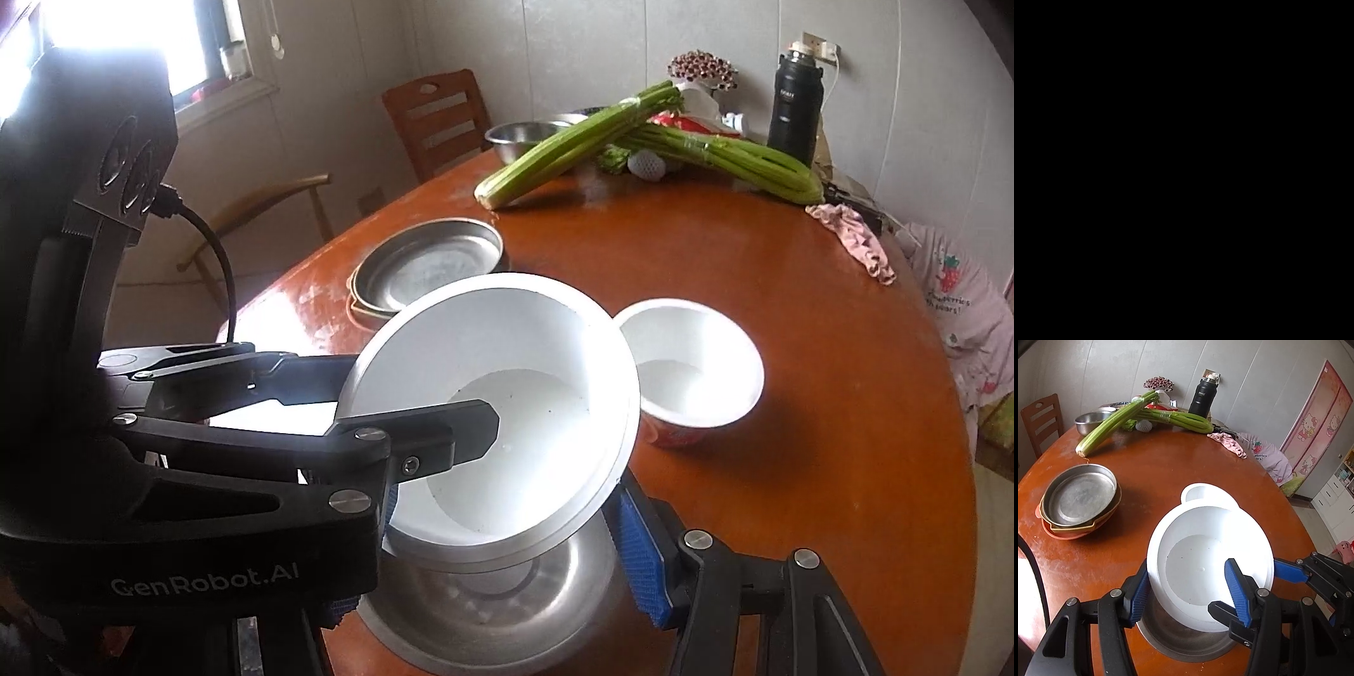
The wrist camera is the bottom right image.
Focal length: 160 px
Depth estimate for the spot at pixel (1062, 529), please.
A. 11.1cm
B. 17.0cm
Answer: B
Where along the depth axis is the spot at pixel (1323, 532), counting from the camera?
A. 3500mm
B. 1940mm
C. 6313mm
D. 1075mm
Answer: B
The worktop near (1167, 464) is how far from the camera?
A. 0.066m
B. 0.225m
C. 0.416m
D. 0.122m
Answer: C
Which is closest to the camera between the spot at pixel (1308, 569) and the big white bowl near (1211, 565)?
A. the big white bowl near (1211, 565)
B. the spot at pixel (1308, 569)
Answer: B
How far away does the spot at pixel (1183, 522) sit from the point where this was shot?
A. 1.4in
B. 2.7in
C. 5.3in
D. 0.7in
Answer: C
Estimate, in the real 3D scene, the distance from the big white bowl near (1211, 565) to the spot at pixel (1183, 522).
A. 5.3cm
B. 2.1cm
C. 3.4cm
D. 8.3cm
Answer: A
